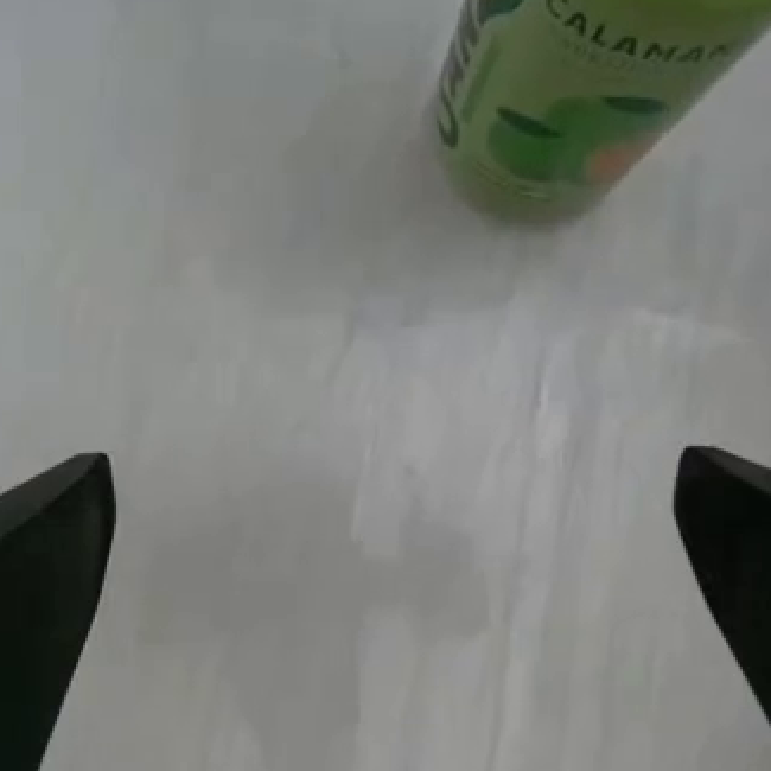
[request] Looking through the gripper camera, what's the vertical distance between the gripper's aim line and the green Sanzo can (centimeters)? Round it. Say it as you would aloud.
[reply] up: seven centimetres
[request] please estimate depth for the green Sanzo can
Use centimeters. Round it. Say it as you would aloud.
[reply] sixteen centimetres
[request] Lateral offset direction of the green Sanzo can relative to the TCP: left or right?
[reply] right
